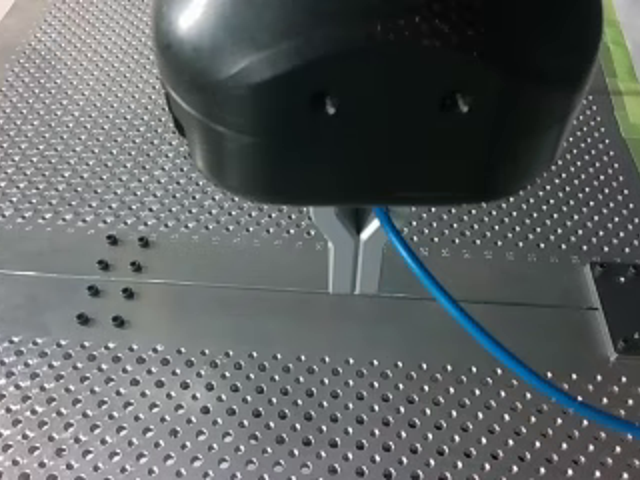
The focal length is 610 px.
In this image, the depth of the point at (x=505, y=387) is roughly 48 centimeters.
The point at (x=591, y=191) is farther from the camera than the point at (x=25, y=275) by 9 centimeters.
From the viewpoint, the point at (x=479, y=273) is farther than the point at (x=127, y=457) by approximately 12 centimeters.
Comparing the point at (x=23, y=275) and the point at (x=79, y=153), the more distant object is the point at (x=79, y=153).
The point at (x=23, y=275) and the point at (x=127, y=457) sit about 21 centimeters from each other.
